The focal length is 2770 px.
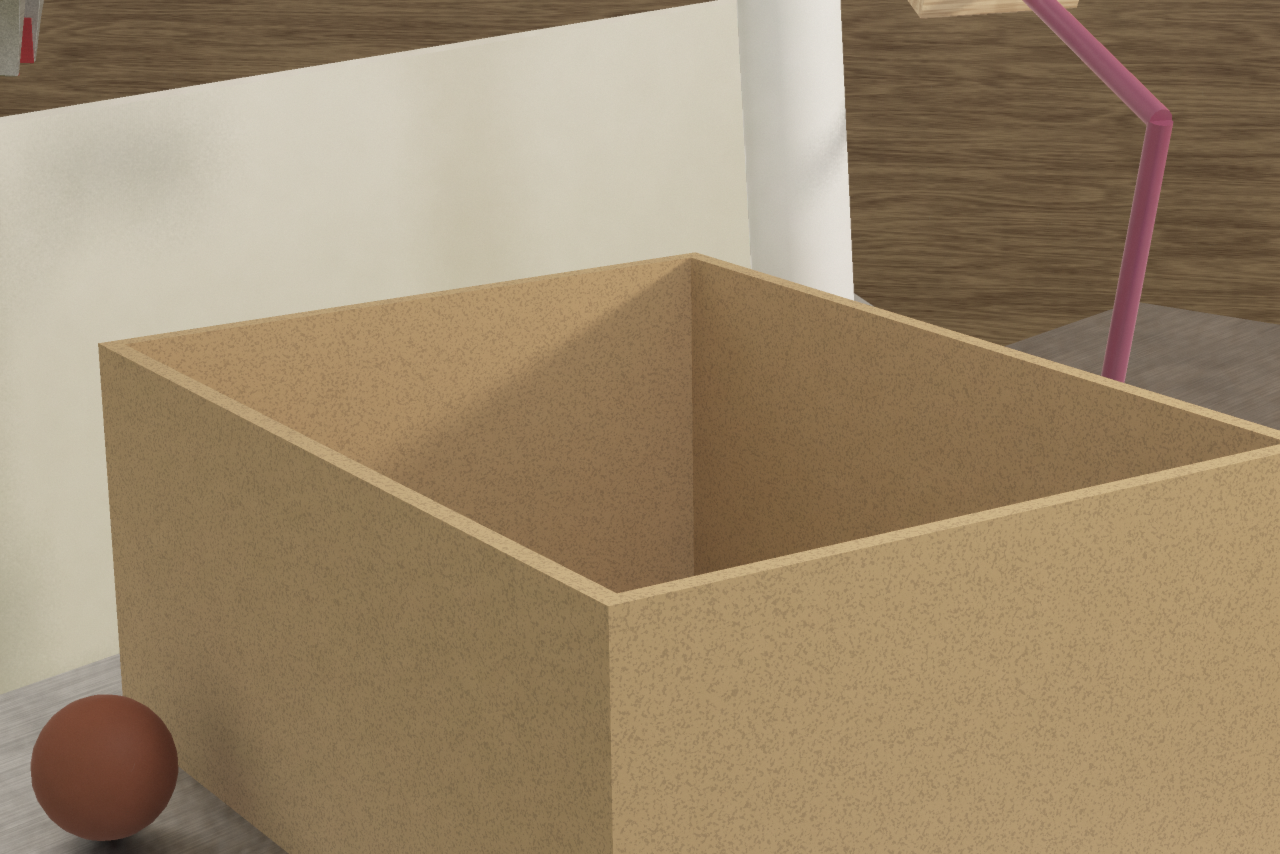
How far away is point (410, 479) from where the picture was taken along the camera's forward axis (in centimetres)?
124.2

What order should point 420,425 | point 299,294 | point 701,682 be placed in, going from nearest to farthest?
point 701,682 < point 420,425 < point 299,294

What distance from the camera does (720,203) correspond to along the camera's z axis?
6.853ft

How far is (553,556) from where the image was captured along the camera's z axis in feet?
4.244

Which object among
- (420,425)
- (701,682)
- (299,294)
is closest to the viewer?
(701,682)

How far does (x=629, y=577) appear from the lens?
1.320 m

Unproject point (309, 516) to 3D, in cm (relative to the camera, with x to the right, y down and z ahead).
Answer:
(-12.0, 3.2, 100.2)

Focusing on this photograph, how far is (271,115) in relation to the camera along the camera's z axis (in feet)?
5.688

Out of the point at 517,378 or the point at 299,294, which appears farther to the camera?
the point at 299,294

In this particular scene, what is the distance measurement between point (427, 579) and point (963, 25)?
2642mm

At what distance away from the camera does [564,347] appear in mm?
1271

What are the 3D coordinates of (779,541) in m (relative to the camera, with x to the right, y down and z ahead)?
(0.064, 0.053, 1.273)

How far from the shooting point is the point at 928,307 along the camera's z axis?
3.576 m

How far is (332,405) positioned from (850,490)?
0.230m

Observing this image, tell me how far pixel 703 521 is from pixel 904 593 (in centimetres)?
43.7

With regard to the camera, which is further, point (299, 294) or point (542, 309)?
point (299, 294)

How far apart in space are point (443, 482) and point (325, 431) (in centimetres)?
6.7

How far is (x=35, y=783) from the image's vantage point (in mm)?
1066

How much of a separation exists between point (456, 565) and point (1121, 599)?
0.229 m

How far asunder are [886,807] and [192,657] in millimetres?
338

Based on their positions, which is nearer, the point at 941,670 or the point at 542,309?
the point at 941,670

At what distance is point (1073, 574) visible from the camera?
932mm

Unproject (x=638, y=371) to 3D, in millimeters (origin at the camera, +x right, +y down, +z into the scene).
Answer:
(-1, -26, 1296)
